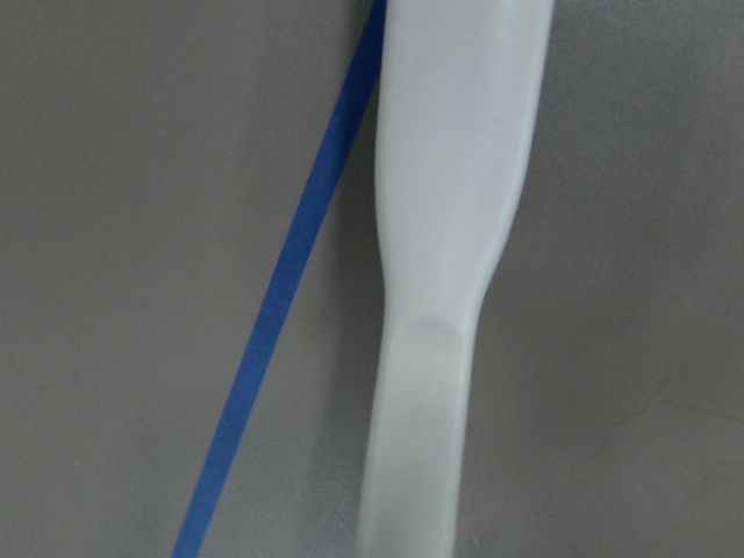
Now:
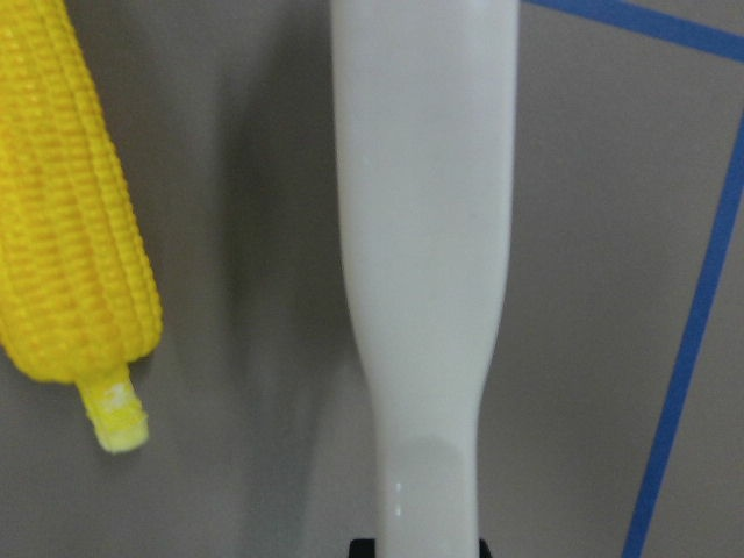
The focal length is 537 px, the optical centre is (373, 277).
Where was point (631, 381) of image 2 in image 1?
[261, 131]
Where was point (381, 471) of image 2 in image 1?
moved
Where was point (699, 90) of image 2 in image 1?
out of view
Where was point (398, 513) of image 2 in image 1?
moved
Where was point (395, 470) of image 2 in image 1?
moved
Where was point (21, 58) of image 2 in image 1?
out of view
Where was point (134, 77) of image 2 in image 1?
out of view
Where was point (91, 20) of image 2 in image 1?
out of view
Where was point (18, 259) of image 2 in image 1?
out of view
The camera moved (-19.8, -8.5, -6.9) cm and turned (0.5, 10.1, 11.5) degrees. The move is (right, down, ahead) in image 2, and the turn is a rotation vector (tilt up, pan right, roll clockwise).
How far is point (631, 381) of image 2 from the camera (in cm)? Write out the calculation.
Same point in image 1: (261, 131)
Lens distortion: small
Without the rotation = (261, 131) rotated by (-0.5, -10.1, -11.5) degrees = (130, 164)
Disparity in x = 130 - 631 = -501 px
Pixels from centre = 130 - 373 = -243 px
Depth = (focal length · move right - pixels from centre · move ahead) / disparity = (537 · (-19.8) - (-243) · (-6.9)) / (-501) = (-10632.6 - 1676.7) / (-501) = -12309.3 / (-501) = 24.6 cm
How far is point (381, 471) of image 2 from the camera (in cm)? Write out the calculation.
Same point in image 1: it moved, so can't triangulate
Estimated depth ≈ 12.4 cm
